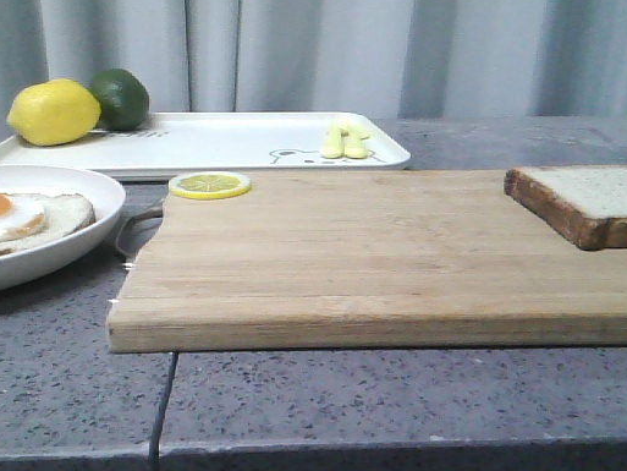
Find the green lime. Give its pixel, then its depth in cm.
(125, 100), 65.1 cm
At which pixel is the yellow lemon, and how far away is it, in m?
(51, 111), 0.586 m
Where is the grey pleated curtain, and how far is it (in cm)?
(559, 49), 86.9 cm
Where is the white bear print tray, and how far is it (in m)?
(324, 147), 0.567 m
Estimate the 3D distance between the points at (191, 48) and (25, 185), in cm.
41.2
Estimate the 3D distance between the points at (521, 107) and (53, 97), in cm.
59.1
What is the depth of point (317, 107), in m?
0.859
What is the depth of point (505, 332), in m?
0.259
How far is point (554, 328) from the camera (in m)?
0.259
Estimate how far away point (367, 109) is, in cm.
81.7
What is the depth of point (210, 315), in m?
0.256
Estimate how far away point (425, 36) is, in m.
0.807
